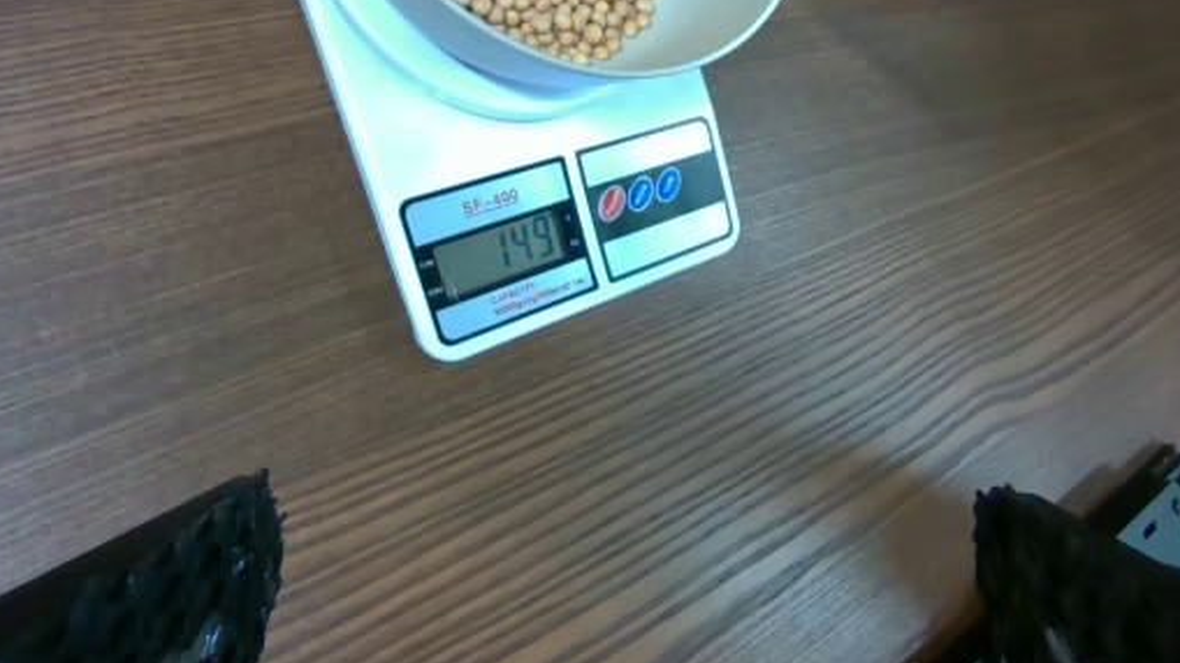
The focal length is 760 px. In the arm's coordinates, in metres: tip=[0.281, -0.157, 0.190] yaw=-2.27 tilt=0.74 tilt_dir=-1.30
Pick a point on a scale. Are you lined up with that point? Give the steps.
Scale: at (548, 193)
Where the gripper would land if lowered vertically: (384, 412)
Offset right in the image ~ 0.054 m
Offset up in the image ~ 0.083 m
Image right, in the arm's axes = (cos(yaw), sin(yaw)) = (cos(-2.27), sin(-2.27)) = (-0.644, -0.765)
Image up, in the arm's axes = (-sin(yaw), cos(yaw)) = (0.765, -0.644)
Move = offset right * image right + offset up * image up = 0.054 * (-0.644, -0.765) + 0.083 * (0.765, -0.644) = (0.029, -0.095) m
Target = tip + move = (0.281, -0.157) + (0.029, -0.095) = (0.310, -0.252) m
Distance to move = sqrt(0.029**2 + (-0.095)**2) = 0.099 m
Lined up (within 0.02 m)? 0.099 >= 0.02, so no
